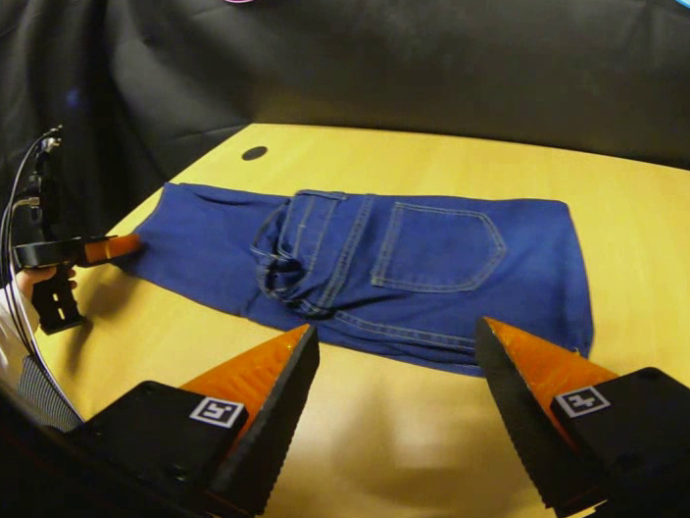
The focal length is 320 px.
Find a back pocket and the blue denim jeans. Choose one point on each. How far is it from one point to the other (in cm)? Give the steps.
Back pocket: at (440, 254), depth ≈ 34.1 cm
Blue denim jeans: at (219, 234), depth ≈ 42.1 cm
Offset in the image plane ≈ 30.0 cm
Depth offset = 42.1 - 34.1 = 8.0 cm
Straight-line distance = √(offset in the image plane² + depth offset²) = √(30.0² + 8.0²) = 31.0 cm
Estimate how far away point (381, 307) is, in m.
0.296
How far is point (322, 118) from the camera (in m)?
0.631
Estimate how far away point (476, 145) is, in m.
0.553
